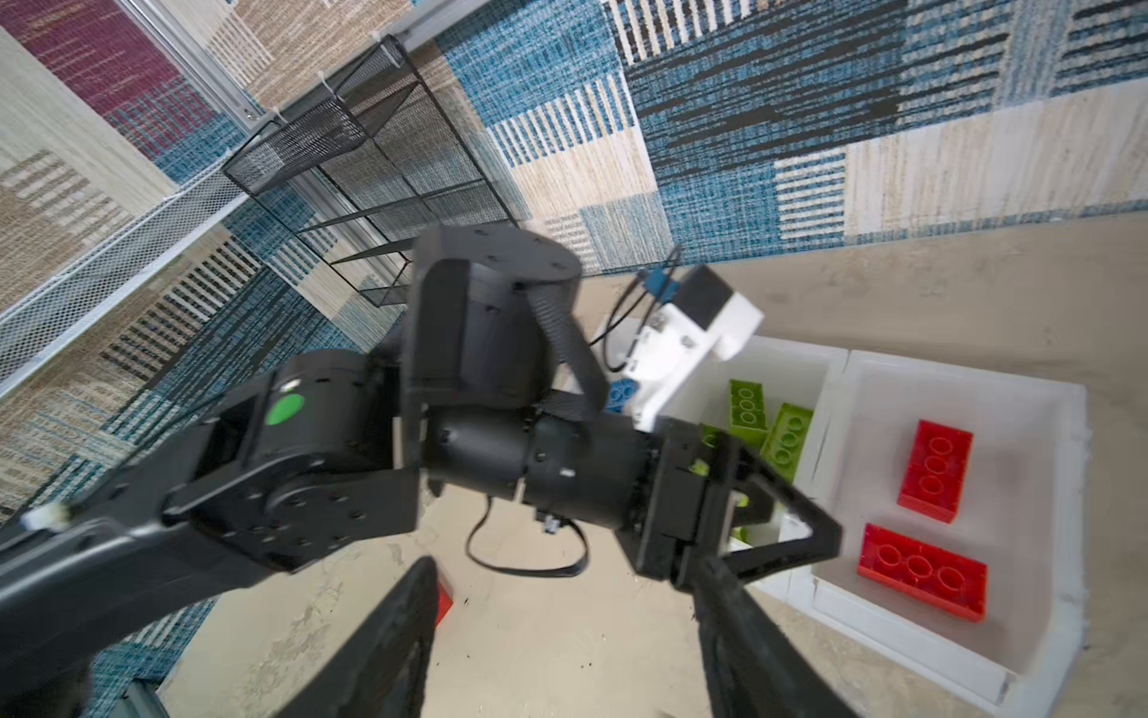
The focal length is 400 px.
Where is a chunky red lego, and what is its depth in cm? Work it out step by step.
Position in the image: (927, 572)
Opposite edges: (916, 598), (934, 546)
Apparent span = √((934 - 916)² + (598 - 546)²) = 55 px
Physical span ≈ 3.5 cm
Distance from the camera = focal length × physical span / apparent span = 400 × 3.5 / 55 = 25.5 cm
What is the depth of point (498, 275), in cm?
14.7
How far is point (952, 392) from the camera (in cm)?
28.6
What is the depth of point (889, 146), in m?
0.42
